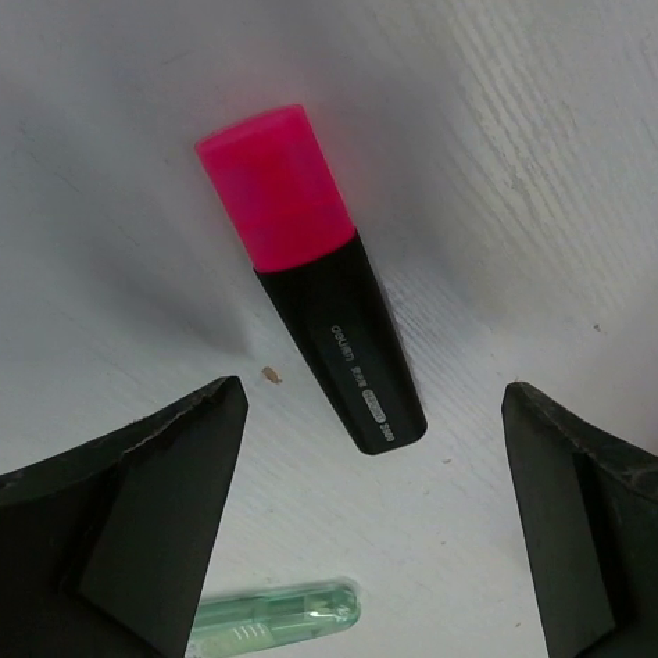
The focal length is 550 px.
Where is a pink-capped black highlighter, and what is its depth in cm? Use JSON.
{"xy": [267, 168], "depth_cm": 12.2}
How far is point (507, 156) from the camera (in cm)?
13.8
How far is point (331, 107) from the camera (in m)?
0.128
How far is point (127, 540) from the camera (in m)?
0.086
